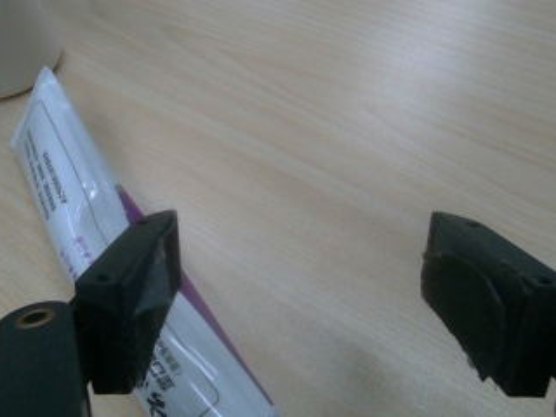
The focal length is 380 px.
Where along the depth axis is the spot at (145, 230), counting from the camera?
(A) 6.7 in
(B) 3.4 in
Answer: B
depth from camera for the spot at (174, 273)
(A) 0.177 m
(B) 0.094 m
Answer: B
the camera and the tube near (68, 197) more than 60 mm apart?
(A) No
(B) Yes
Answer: B
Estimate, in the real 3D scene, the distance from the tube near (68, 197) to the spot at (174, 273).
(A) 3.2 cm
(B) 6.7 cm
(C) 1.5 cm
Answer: B
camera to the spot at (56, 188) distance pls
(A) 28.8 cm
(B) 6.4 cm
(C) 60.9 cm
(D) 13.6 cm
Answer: D
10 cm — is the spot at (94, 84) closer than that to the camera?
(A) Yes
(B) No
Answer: B
